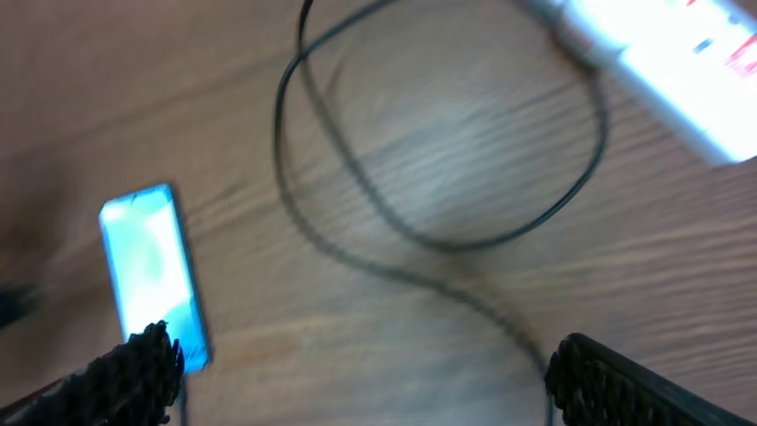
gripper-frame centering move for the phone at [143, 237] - 200mm to the left, 85mm down
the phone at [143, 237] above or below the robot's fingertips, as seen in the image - above
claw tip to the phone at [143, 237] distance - 305mm
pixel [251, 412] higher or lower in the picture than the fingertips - lower
